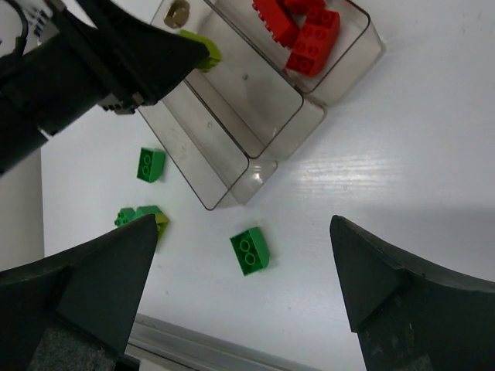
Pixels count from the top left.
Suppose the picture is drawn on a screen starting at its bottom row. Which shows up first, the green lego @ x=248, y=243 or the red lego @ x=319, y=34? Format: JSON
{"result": "the green lego"}
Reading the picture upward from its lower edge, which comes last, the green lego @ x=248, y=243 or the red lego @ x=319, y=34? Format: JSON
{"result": "the red lego"}
